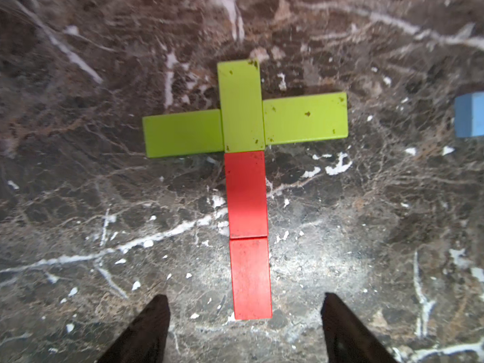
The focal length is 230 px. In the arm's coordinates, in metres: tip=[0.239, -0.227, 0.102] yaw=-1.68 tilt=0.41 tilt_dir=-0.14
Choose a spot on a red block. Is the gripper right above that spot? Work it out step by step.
Red block: at (248, 251)
Going straight down, the gripper lands at: (243, 241)
Offset right in the picture ~ 0.005 m
Offset up in the picture ~ -0.007 m
Picture right, in the arm's axes = (cos(yaw), sin(yaw)) = (cos(-1.68), sin(-1.68)) = (-0.109, -0.994)
Picture up, in the arm's axes = (-sin(yaw), cos(yaw)) = (0.994, -0.109)
Move = offset right * picture right + offset up * picture up = 0.005 * (-0.109, -0.994) + (-0.007) * (0.994, -0.109) = (-0.008, -0.004) m
New position = tip + move = (0.239, -0.227) + (-0.008, -0.004) = (0.231, -0.231) m
Distance to move = sqrt((-0.008)**2 + (-0.004)**2) = 0.009 m
Lined up (within 0.02 m)? 0.009 < 0.02, so yes
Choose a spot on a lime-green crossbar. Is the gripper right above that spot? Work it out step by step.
Lime-green crossbar: at (302, 119)
Going straight down, the gripper lands at: (243, 241)
Offset right in the picture ~ 0.043 m
Offset up in the picture ~ 0.085 m
Picture right, in the arm's axes = (cos(yaw), sin(yaw)) = (cos(-1.68), sin(-1.68)) = (-0.109, -0.994)
Picture up, in the arm's axes = (-sin(yaw), cos(yaw)) = (0.994, -0.109)
Move = offset right * picture right + offset up * picture up = 0.043 * (-0.109, -0.994) + 0.085 * (0.994, -0.109) = (0.080, -0.052) m
New position = tip + move = (0.239, -0.227) + (0.080, -0.052) = (0.319, -0.279) m
Distance to move = sqrt(0.080**2 + (-0.052)**2) = 0.095 m
Lined up (within 0.02 m)? 0.095 >= 0.02, so no
